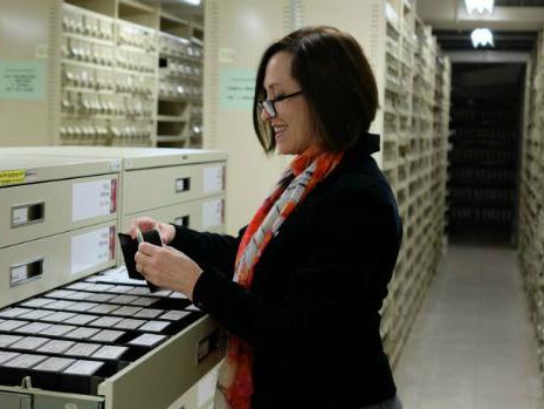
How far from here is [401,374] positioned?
21.2 feet

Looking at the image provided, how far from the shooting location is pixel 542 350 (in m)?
6.55

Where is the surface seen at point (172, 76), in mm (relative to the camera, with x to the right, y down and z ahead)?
(-1068, -1369, 8868)

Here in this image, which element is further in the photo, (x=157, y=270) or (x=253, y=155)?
(x=253, y=155)

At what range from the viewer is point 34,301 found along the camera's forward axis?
7.01 feet

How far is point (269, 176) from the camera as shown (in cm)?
515

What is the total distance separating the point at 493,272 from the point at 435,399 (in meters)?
6.08

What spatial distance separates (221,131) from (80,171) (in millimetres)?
2795

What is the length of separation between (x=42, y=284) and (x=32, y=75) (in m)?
4.17

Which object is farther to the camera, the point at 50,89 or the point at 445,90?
the point at 445,90

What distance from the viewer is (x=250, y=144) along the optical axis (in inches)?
204

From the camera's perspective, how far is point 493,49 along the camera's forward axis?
15.4 meters

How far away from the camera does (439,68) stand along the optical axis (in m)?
11.7

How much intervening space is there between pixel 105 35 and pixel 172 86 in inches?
68.6

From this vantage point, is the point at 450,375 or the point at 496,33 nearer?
the point at 450,375

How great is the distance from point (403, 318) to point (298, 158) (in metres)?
5.33

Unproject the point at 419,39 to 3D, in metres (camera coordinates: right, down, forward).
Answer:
(1.52, -1.70, 8.49)

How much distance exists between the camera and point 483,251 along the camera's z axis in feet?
45.3

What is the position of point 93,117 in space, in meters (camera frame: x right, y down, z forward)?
(-1.50, -0.72, 6.90)

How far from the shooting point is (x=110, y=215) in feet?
8.96

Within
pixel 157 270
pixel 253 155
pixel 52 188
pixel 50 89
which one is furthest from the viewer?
pixel 50 89

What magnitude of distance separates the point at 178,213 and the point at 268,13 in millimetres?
2110

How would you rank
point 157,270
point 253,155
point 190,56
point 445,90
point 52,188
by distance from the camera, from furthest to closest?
point 445,90
point 190,56
point 253,155
point 52,188
point 157,270
